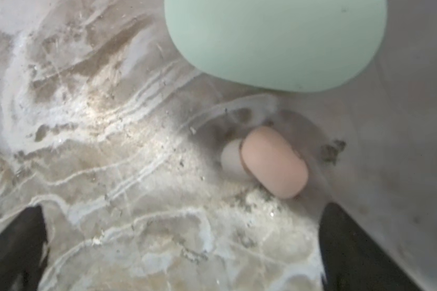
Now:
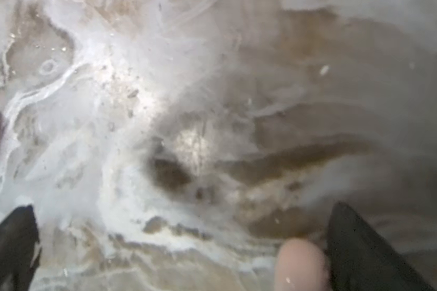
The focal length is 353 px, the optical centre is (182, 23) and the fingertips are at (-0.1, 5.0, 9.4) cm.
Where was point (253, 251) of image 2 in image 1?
[103, 123]
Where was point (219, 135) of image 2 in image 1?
[68, 47]
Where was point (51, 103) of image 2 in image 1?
out of view
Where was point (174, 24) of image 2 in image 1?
out of view
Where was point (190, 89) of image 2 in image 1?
[45, 21]
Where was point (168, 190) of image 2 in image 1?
[45, 101]
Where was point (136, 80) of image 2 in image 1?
[11, 28]
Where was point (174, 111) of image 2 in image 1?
[38, 41]
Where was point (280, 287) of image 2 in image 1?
[124, 142]
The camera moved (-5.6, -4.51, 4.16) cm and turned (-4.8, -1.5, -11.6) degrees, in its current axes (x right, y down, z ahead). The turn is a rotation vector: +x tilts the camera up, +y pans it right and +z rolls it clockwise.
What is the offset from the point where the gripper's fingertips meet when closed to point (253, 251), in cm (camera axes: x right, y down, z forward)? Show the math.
Same point in image 1: (103, 123)
Lens distortion: small
Corrected for the turn = (103, 123) rotated by (4.8, 1.5, 11.6) degrees = (99, 75)
Shift in y = 75 − 251 = -176 px
Pixels from centre = 75 − 23 = 52 px
Depth = (focal length × move down − pixels from centre × move ahead) ÷ shift = (353 × (-4.51) − 52 × 4.16) ÷ (-176) = (-1592.03 − 216.32) ÷ (-176) = -1808.35 ÷ (-176) = 10.3 cm
Right of the camera ≈ 2.1 cm
Down from the camera ≈ 6.3 cm
From the fingertips = (right, down, depth) − fingertips = (2.1, 6.3, 10.3) − (-0.1, 5.0, 9.4) = (2.2, 1.3, 0.9) cm
Between the fingers? maybe
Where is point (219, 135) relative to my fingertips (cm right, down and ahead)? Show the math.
Same point in image 1: (68, 47)
Lens distortion: small
Corrected for the turn = (68, 47) rotated by (4.8, 1.5, 11.6) degrees = (79, -5)
Shift in x = 79 − 219 = -140 px
Pixels from centre = 79 − 182 = -103 px
Depth = (focal length × move right − pixels from centre × move ahead) ÷ shift = (353 × (-5.6) − (-103) × 4.16) ÷ (-140) = (-1976.8 − (-428.48)) ÷ (-140) = -1548.32 ÷ (-140) = 11.1 cm
Right of the camera ≈ 1.2 cm
Down from the camera ≈ 3.3 cm
From the fingertips = (right, down, depth) − fingertips = (1.2, 3.3, 11.1) − (-0.1, 5.0, 9.4) = (1.3, -1.7, 1.7) cm
Between the fingers? no
